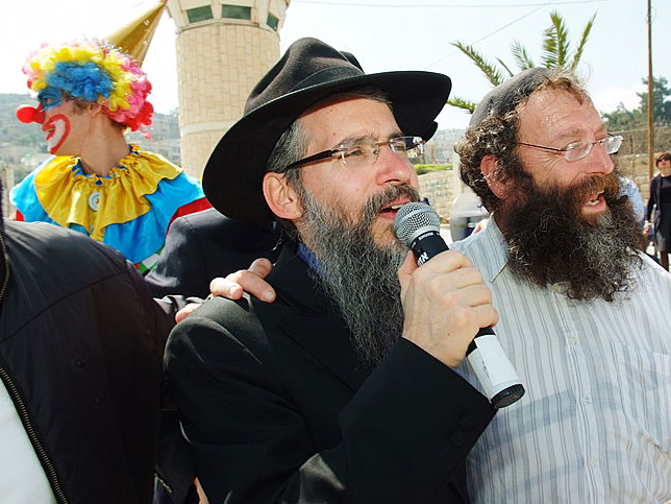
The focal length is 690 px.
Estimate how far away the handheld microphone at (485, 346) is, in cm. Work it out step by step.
Edge pixels: (405, 205), (508, 406)
Real size across the view ~ 23.4 cm
Size in pixels = sqrt((508 - 405)**2 + (406 - 205)**2) = 226 px
Depth = focal length * real size / size in pixels = 690 * 23.4 / 226 = 71.4 cm
